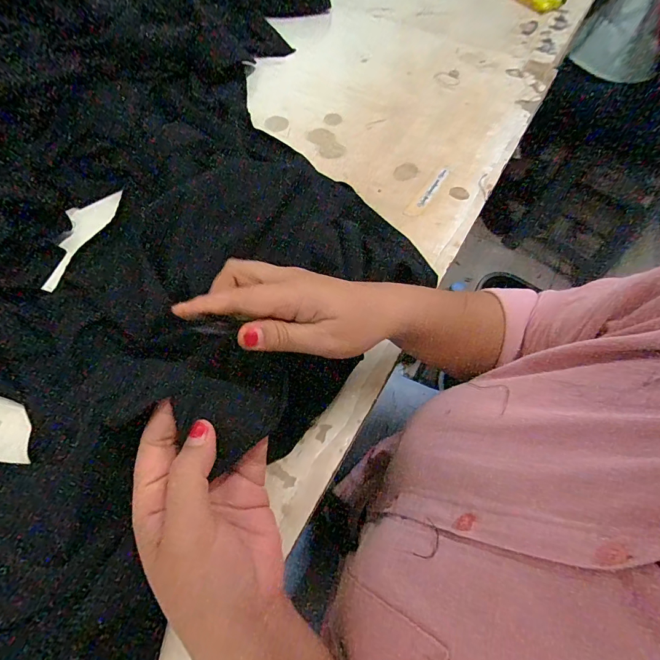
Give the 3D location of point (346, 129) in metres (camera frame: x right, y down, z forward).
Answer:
(0.026, -0.305, 0.594)

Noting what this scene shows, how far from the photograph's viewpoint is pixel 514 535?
200mm

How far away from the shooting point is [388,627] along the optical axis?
215 millimetres

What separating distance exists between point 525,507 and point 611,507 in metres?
0.04

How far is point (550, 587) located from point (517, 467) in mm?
62

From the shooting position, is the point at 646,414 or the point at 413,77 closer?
the point at 646,414

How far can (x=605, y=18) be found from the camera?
847 millimetres

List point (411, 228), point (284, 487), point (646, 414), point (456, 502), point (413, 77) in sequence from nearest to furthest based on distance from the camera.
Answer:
1. point (646, 414)
2. point (456, 502)
3. point (284, 487)
4. point (411, 228)
5. point (413, 77)

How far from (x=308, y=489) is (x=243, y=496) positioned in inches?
5.05

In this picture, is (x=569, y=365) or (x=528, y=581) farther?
(x=569, y=365)

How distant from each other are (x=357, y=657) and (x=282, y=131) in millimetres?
600

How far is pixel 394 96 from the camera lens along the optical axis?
0.65 meters

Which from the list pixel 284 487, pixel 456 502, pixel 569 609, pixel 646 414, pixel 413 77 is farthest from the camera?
pixel 413 77

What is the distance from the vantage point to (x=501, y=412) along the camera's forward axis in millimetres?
249

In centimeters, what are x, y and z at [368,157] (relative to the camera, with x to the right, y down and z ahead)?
(5.5, -24.7, 55.9)

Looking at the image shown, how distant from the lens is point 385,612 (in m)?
0.22

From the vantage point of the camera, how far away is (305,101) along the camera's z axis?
666mm

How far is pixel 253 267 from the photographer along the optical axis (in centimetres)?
26.2

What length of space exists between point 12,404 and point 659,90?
1.29 metres

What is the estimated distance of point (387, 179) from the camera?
0.55 meters

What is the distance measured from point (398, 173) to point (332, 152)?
0.340 ft

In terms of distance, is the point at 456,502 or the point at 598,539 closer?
the point at 598,539

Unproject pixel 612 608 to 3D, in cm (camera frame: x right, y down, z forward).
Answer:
(10.9, 10.7, 15.0)
